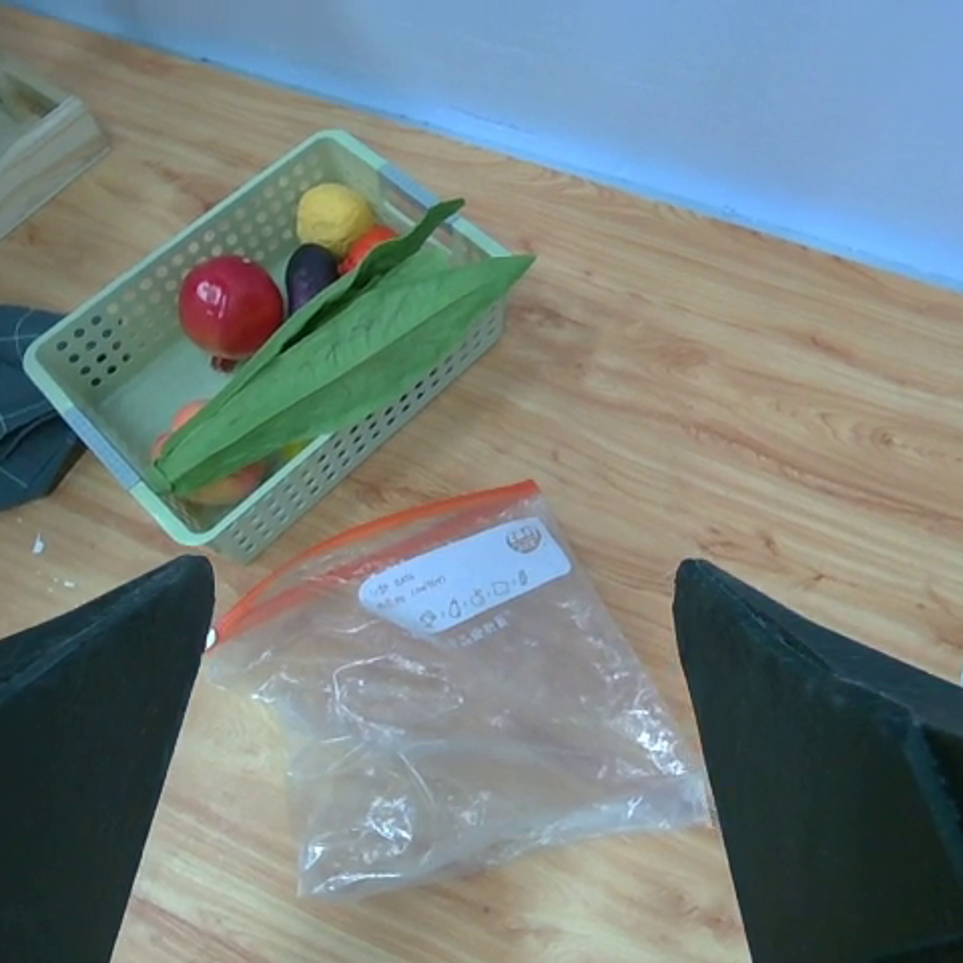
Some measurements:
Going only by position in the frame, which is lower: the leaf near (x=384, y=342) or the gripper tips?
the gripper tips

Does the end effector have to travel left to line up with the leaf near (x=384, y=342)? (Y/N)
Y

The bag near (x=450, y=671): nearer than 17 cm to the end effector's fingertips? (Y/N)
N

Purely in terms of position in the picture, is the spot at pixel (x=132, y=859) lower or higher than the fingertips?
lower

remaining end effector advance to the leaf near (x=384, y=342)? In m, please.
0.301 m

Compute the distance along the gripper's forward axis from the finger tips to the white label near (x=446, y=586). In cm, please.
18.2 cm

